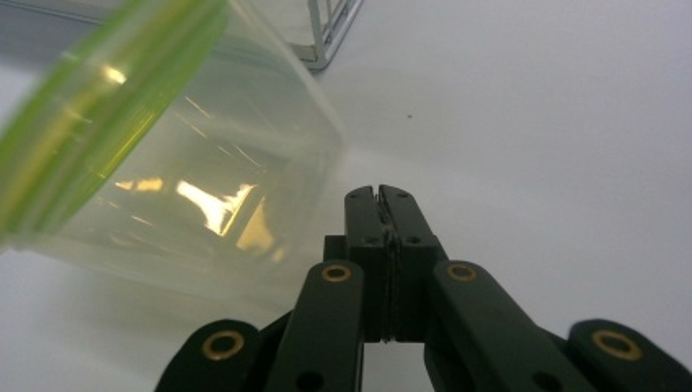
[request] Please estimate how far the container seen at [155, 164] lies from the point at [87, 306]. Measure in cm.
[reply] 6.8 cm
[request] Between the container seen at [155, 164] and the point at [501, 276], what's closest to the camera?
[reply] the point at [501, 276]
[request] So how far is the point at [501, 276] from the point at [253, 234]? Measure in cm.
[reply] 10.2 cm
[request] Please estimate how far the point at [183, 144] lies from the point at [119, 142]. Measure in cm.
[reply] 3.7 cm
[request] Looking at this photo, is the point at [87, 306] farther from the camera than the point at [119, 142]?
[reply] nope
